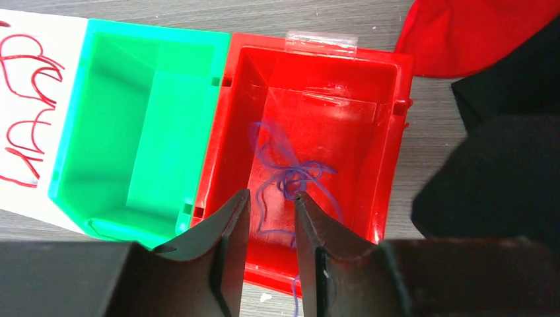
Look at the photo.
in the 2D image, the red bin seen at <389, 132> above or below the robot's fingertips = Above.
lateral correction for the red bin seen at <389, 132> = Right.
